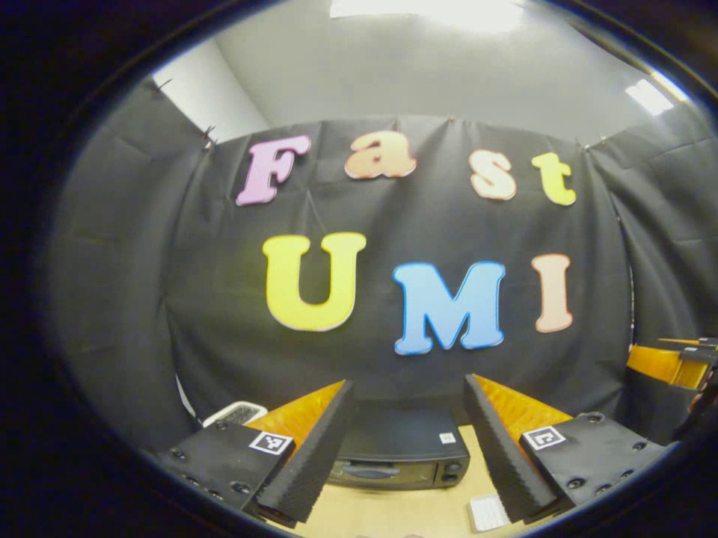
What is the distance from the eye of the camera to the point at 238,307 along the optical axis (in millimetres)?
787

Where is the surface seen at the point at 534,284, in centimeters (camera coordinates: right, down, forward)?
(61.1, 6.1, 67.6)

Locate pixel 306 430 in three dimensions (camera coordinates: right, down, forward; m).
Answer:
(-0.029, 0.083, 0.084)

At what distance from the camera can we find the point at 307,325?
0.75 metres

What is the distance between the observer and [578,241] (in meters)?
0.65

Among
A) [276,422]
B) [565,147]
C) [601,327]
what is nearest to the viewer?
[276,422]

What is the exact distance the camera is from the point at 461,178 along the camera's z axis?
0.77 m

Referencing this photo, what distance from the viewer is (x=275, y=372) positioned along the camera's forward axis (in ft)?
2.44

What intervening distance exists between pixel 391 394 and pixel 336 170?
0.92m

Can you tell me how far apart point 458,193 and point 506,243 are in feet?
0.88

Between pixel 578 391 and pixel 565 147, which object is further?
pixel 565 147

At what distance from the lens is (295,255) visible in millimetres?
790

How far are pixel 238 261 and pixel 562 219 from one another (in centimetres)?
128.9

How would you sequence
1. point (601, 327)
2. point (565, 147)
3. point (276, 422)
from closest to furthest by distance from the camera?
point (276, 422) → point (601, 327) → point (565, 147)

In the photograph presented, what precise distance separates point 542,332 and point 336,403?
0.87m

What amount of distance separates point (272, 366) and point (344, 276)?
44.9cm

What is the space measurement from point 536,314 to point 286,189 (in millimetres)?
1067

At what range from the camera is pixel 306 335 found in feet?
2.46

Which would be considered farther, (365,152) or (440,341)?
(365,152)

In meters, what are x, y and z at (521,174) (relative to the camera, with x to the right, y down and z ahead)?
(0.639, -0.451, 0.735)

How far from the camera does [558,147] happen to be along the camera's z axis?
718mm

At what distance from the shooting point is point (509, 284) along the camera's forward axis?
0.69 meters
